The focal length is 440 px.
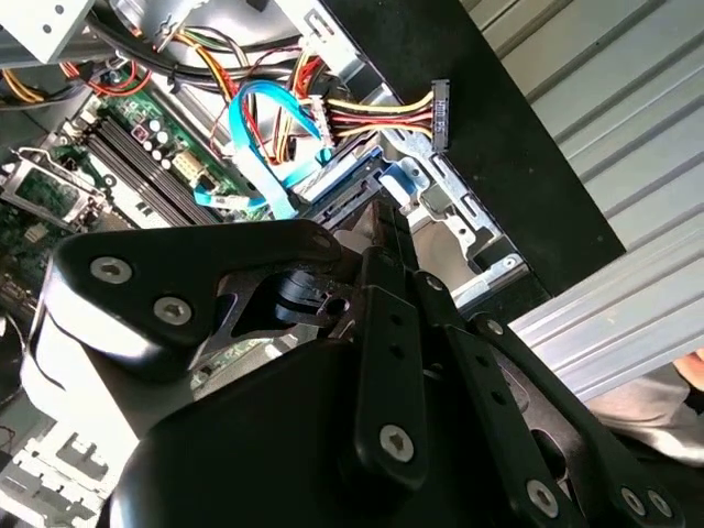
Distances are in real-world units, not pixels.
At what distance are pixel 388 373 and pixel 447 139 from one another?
10.0cm

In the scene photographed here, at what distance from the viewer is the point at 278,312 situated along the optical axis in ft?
0.368

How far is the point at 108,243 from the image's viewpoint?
7.9cm

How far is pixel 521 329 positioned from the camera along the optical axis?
415mm

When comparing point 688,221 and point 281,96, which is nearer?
point 281,96

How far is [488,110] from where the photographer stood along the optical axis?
16.0cm

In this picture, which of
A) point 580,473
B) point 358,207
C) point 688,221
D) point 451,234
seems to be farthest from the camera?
point 688,221

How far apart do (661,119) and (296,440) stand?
37.1 centimetres

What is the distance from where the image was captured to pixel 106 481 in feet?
1.242

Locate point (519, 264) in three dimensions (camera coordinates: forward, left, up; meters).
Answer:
(0.195, -0.076, -0.001)

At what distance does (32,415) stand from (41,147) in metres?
0.221

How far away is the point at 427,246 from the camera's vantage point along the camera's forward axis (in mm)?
321

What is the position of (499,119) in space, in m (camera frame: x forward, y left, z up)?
(0.161, -0.056, 0.053)

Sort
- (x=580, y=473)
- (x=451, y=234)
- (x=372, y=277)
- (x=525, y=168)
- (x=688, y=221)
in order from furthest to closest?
(x=688, y=221) → (x=451, y=234) → (x=525, y=168) → (x=372, y=277) → (x=580, y=473)

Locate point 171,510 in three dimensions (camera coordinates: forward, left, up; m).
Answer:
(0.050, 0.021, -0.029)

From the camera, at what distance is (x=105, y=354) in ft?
0.233

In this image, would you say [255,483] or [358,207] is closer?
[255,483]

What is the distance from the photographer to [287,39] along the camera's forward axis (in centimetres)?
30.3

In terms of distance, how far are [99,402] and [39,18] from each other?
173 mm

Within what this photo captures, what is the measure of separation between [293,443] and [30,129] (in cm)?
38.8

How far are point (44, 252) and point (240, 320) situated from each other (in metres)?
0.379

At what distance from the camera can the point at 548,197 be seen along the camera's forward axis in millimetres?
174

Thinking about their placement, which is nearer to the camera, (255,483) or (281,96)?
(255,483)
